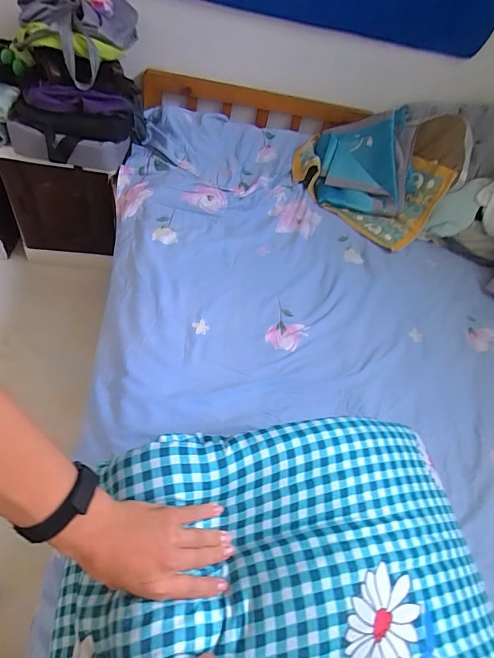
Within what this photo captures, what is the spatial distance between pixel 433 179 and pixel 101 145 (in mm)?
1044

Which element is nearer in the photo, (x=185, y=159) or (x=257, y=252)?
(x=257, y=252)

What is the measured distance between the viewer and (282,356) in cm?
91.4

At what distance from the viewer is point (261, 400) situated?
0.833 metres

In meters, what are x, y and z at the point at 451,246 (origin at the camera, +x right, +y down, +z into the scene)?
(0.687, -0.279, 1.287)

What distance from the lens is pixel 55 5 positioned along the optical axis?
1111mm

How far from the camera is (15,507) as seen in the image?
295 mm

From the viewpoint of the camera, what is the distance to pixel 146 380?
0.796m

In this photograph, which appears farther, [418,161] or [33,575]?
[418,161]

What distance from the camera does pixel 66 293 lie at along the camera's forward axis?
5.284 ft

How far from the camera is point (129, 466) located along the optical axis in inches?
17.02

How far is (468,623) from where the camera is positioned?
437 millimetres

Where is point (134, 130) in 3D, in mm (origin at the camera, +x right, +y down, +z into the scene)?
(-381, -675, 1305)

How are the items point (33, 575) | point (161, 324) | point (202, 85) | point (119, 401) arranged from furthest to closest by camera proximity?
point (202, 85)
point (33, 575)
point (161, 324)
point (119, 401)

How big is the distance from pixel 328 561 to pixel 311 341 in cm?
57.9

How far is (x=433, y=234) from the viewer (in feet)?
4.087

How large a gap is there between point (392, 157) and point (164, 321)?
0.871 m

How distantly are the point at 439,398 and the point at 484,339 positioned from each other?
11.69 inches

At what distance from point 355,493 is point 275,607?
158mm

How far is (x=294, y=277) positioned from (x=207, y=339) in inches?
12.75

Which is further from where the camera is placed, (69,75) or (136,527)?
(69,75)

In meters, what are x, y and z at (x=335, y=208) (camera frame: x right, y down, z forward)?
(0.296, -0.406, 1.288)

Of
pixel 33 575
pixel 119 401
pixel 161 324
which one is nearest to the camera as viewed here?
pixel 119 401
